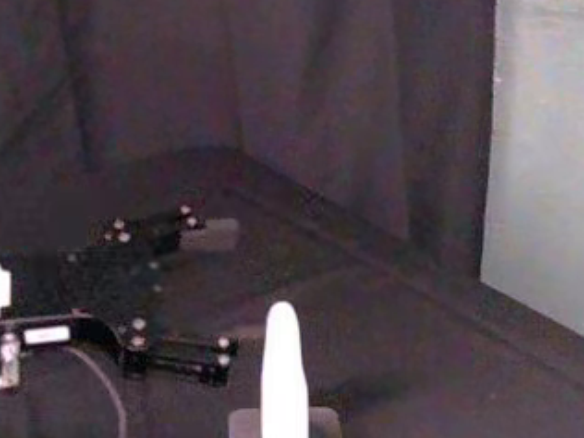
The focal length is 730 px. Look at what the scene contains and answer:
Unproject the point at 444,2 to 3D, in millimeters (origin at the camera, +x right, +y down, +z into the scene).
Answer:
(168, -240, 802)

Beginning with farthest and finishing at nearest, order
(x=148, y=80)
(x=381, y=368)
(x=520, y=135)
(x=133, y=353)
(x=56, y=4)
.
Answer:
(x=520, y=135), (x=148, y=80), (x=56, y=4), (x=381, y=368), (x=133, y=353)

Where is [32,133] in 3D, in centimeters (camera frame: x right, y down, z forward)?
(-26.9, -8.8, 73.2)

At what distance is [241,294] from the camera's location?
0.584 metres

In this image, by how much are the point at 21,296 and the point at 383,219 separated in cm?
62.3

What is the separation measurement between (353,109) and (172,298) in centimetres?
37.2

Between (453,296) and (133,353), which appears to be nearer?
(133,353)

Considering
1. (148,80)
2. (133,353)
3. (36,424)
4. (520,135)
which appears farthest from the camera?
(520,135)

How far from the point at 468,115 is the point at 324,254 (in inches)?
12.56

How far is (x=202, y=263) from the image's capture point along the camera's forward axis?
0.621m

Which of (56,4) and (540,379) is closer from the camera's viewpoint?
(540,379)

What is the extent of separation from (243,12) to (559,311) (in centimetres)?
52.1

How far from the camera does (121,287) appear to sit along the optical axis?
14.54 inches

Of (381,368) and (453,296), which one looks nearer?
(381,368)

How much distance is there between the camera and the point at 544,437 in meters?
0.458

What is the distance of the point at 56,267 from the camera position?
0.373 metres

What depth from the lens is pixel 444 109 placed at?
85.4 cm

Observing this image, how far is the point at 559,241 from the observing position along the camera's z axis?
2.881 ft

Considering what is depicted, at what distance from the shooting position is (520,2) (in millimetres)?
805

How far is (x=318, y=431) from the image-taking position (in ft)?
0.475

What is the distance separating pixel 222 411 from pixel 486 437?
0.162 m

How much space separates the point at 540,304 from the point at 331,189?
0.295 metres

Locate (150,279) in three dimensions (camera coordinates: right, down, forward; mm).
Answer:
(-74, 31, 378)
